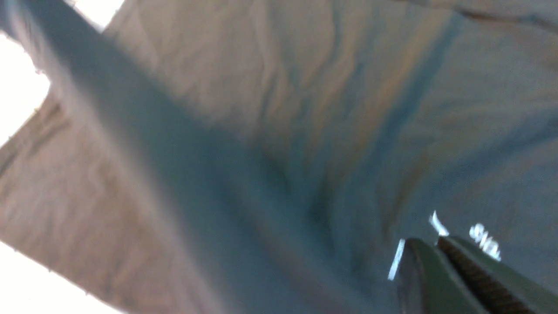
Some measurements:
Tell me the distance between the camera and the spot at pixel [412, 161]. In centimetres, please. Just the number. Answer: 30.2
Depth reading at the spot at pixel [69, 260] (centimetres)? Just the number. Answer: 35.5
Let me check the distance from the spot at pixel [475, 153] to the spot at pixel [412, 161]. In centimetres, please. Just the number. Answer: 4.4
